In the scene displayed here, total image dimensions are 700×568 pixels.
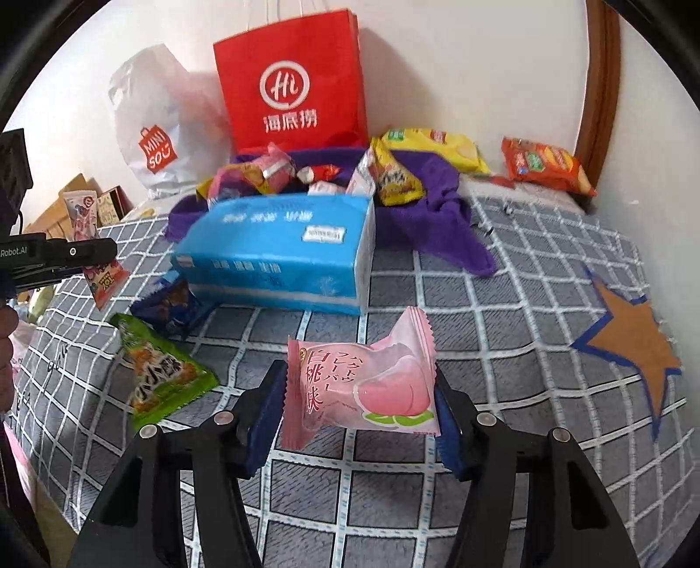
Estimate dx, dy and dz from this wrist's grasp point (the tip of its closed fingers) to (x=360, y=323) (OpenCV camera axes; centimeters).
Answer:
(0.2, -1.8, 6.1)

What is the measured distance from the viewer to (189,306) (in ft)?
0.625

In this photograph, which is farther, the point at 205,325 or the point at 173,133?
the point at 173,133

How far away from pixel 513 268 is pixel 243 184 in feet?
0.913

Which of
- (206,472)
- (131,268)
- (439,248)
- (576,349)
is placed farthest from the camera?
(131,268)

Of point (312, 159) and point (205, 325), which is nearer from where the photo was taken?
point (205, 325)

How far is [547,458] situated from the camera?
5.3 cm

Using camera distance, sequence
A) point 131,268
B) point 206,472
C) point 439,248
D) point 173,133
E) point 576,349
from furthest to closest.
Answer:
point 173,133
point 131,268
point 439,248
point 576,349
point 206,472

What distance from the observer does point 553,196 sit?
1.120ft

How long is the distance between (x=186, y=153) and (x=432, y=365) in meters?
0.518

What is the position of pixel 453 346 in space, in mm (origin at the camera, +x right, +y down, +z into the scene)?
(66, 33, 172)

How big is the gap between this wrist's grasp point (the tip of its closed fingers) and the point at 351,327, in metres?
0.062

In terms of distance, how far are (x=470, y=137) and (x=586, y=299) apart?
0.397 meters

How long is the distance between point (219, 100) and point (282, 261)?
0.491 meters

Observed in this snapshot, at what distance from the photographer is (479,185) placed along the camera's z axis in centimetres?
34.9

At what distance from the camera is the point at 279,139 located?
384 mm

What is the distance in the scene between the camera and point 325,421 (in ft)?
0.304

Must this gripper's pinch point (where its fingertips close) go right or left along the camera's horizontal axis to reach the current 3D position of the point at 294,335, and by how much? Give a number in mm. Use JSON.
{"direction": "left", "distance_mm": 45}

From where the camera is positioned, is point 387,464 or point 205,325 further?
point 205,325

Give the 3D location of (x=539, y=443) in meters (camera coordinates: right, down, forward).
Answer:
(0.057, 0.045, 0.060)

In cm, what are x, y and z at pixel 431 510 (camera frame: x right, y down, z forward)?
(3.8, 10.9, 10.2)

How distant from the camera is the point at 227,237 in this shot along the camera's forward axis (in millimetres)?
179

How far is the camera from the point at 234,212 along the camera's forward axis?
0.660 feet

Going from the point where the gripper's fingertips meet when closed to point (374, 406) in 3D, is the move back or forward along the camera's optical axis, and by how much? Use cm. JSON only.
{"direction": "back", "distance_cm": 4.3}

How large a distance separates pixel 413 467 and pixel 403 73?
1.791ft

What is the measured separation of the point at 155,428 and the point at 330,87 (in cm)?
43.2

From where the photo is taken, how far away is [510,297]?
192 millimetres
